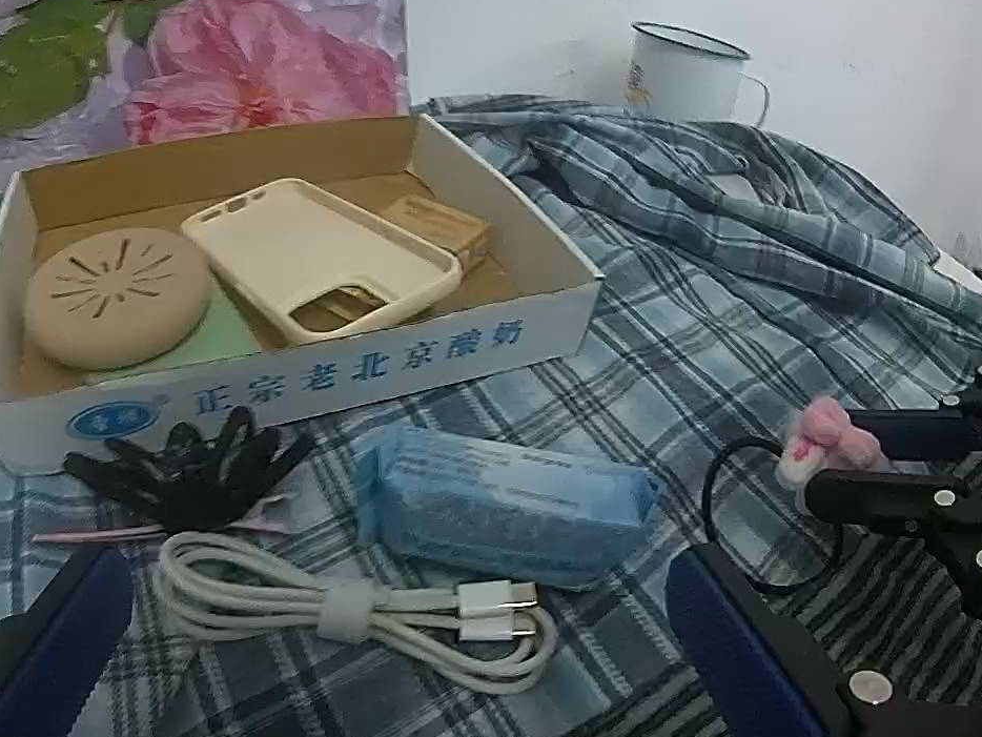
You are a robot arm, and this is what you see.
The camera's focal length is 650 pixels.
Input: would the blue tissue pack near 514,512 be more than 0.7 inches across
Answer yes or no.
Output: Yes
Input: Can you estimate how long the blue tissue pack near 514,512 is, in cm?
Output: 8.0
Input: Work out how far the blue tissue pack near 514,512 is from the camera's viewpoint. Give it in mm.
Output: 161
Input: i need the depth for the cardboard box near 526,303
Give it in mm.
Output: 237
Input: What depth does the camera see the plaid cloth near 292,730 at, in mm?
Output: 146
